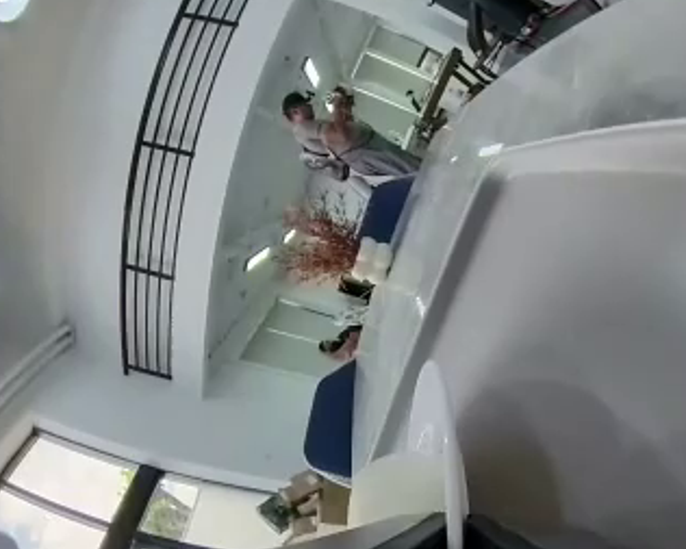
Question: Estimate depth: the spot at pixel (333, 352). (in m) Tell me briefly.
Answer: The camera is 6.5 m from the spot at pixel (333, 352).

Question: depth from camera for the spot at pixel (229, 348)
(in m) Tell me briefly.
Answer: Roughly 5.7 m from the viewpoint.

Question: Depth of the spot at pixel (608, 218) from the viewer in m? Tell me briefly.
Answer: I'd say 0.1 m.

